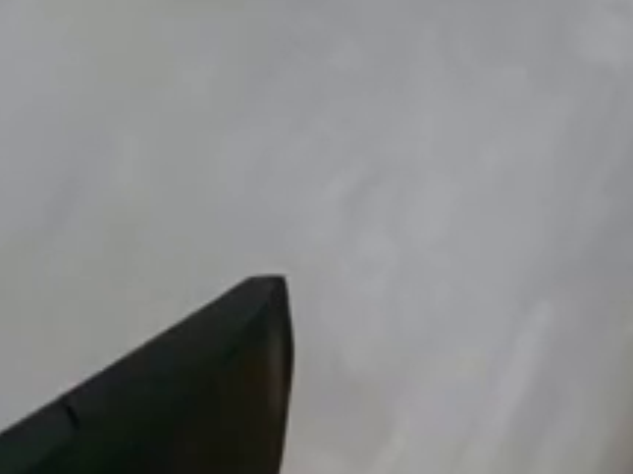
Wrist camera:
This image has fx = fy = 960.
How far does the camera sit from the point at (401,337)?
around 13.1 in
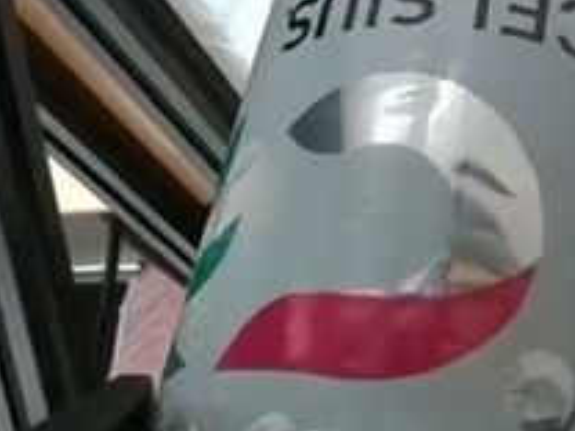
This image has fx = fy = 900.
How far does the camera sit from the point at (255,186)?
around 3.7 in
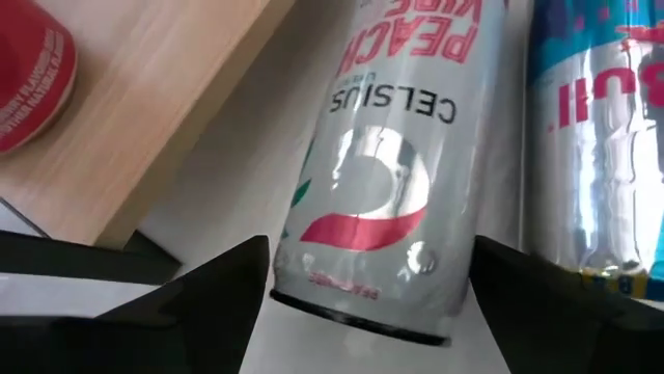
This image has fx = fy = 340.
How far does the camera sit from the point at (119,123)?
around 4.6 in
